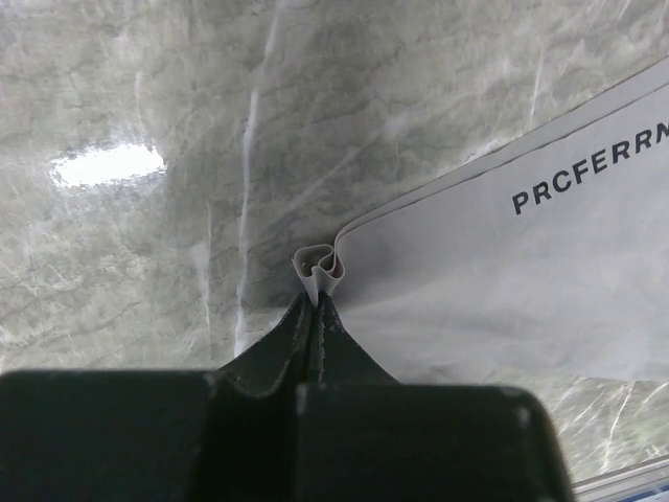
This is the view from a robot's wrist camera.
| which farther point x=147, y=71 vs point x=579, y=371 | point x=579, y=371 |
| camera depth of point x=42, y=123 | 10.0 centimetres |
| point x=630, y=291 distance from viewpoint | 18.9 centimetres |
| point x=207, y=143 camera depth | 11.2 centimetres |
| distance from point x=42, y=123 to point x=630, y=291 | 23.4 centimetres |
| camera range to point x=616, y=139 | 14.2 centimetres |
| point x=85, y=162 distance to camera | 10.7 centimetres |
